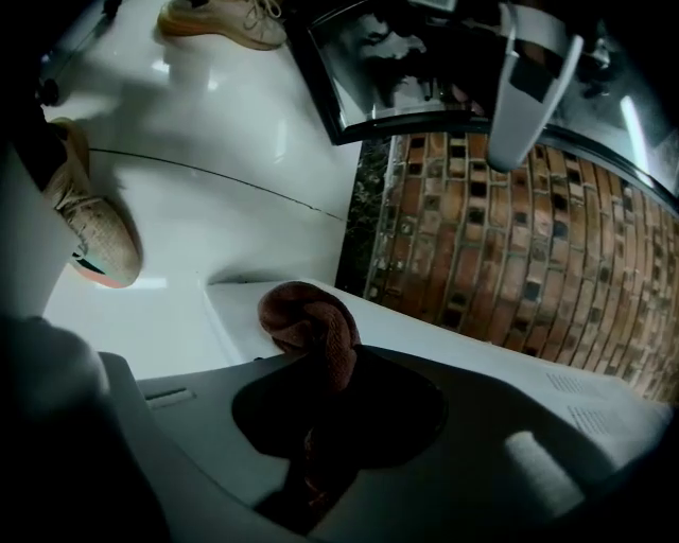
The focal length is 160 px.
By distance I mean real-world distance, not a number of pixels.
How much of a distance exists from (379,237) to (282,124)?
0.388 m

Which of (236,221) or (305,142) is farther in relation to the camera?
(305,142)

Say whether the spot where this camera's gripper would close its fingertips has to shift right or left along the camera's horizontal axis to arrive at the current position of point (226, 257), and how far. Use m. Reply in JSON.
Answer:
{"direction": "left", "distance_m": 0.212}

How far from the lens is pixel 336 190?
0.460 meters

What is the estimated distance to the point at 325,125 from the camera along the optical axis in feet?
1.157

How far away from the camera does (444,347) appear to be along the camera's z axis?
0.193 m

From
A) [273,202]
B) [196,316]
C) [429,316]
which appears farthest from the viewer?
[429,316]

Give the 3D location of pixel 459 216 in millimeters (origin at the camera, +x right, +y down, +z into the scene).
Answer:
(306, -127, 352)

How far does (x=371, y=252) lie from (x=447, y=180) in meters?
0.302

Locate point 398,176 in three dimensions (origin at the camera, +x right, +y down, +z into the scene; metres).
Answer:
(0.176, -0.278, 0.446)

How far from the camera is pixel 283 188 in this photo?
12.92 inches

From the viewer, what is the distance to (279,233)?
1.142 feet

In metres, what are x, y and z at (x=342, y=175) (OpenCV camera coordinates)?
(0.001, -0.283, 0.463)

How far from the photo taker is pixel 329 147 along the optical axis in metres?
0.395

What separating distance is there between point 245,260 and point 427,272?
0.438m

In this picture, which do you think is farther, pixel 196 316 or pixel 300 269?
pixel 300 269

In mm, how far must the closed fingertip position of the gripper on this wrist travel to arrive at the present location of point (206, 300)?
238

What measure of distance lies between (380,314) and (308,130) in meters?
0.456

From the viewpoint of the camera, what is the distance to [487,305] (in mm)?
309

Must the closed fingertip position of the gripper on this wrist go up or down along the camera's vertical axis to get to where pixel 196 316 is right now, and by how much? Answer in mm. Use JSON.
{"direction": "down", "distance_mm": 43}

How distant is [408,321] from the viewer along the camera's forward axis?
0.267 m

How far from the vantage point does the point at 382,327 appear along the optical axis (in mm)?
239

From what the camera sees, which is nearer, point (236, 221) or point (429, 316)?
point (236, 221)

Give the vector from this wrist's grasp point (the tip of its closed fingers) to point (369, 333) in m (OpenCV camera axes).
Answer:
(0.046, 0.043, 0.108)

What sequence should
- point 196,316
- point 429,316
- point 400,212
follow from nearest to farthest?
1. point 196,316
2. point 429,316
3. point 400,212

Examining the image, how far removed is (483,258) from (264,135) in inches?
22.40

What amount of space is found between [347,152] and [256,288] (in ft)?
1.581
